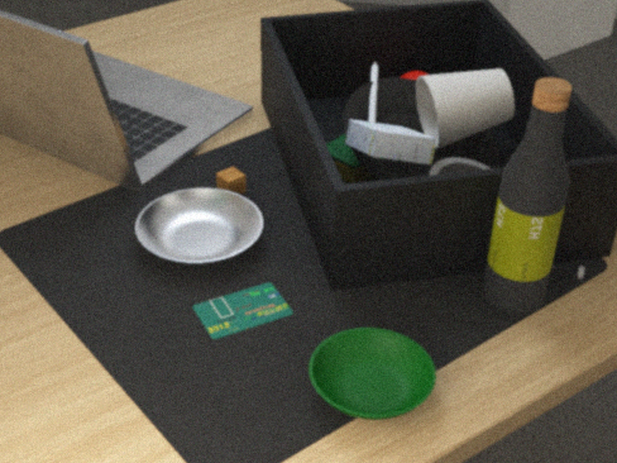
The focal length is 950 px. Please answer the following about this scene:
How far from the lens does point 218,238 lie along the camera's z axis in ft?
3.35

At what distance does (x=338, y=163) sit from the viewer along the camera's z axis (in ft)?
3.65

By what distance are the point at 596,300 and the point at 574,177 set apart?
0.12 metres

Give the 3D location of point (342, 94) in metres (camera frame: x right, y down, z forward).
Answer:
(0.045, -0.183, 1.283)

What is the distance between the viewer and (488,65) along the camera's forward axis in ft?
4.11

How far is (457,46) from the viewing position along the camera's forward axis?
50.36 inches

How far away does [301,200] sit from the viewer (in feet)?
3.50

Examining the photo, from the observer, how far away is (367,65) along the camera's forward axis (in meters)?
1.27

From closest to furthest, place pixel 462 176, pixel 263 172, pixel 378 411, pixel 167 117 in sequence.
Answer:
pixel 378 411, pixel 462 176, pixel 263 172, pixel 167 117

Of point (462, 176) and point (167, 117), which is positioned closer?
point (462, 176)

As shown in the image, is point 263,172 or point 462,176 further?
point 263,172

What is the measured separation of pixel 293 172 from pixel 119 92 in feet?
1.03

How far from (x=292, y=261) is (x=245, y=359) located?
155 millimetres

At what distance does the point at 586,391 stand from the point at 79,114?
4.900 ft

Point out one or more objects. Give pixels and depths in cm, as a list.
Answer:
- card [242, 310]: 93.3 cm
- bowl [372, 373]: 86.2 cm
- bottle [530, 206]: 86.7 cm
- block [232, 181]: 107.8 cm

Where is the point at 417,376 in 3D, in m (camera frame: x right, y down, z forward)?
(0.097, 0.128, 0.849)

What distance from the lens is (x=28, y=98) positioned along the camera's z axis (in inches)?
42.61

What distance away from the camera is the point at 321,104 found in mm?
1267
